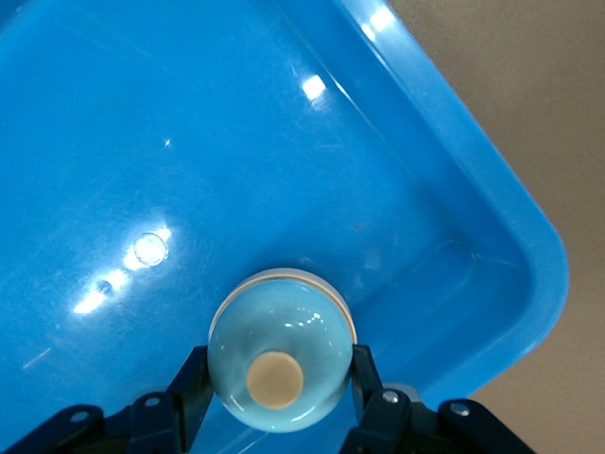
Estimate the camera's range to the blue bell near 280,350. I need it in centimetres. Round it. 13 centimetres.
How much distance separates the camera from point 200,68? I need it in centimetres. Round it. 16 centimetres.
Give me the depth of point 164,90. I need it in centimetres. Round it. 16 centimetres.
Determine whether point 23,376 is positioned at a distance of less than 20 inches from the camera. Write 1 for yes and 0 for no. 1
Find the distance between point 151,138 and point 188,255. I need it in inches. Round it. 2 inches.
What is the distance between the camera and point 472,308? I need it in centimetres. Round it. 16 centimetres.
